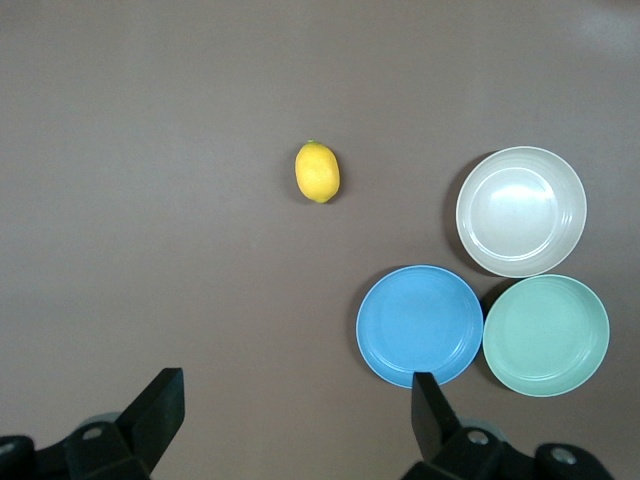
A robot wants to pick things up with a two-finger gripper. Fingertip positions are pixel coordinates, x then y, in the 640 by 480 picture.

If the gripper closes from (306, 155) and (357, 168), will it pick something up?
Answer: No

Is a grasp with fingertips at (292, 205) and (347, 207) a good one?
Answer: No

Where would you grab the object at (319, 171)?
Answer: [[290, 172], [345, 171]]

